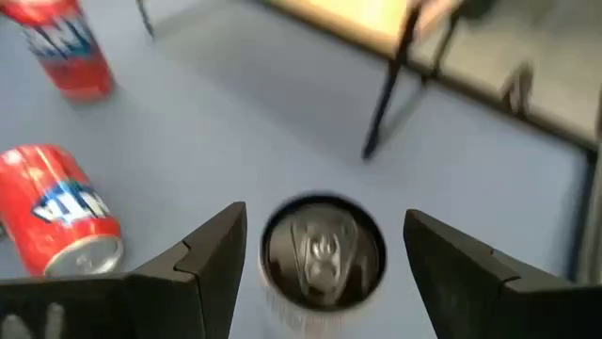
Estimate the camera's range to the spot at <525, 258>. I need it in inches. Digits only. 11.3
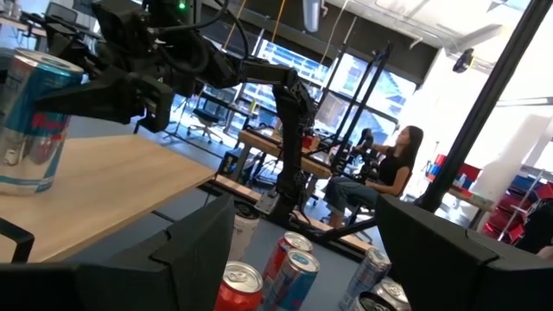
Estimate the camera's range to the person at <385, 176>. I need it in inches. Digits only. 100.7
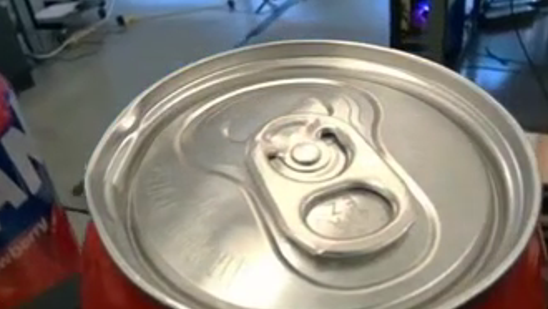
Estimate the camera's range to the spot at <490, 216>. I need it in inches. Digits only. 2.5
